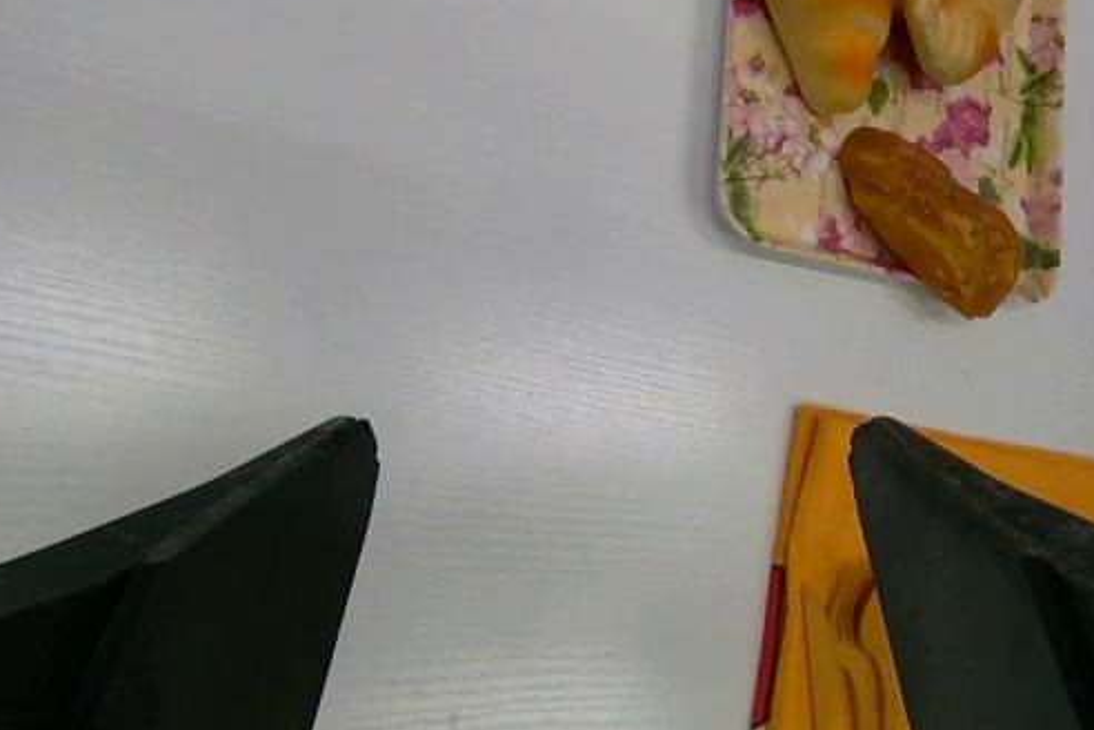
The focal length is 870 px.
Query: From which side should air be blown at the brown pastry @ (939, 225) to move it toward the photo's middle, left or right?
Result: Right
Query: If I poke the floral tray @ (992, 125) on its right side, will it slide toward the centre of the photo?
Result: Yes
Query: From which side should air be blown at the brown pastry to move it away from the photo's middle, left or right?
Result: Left
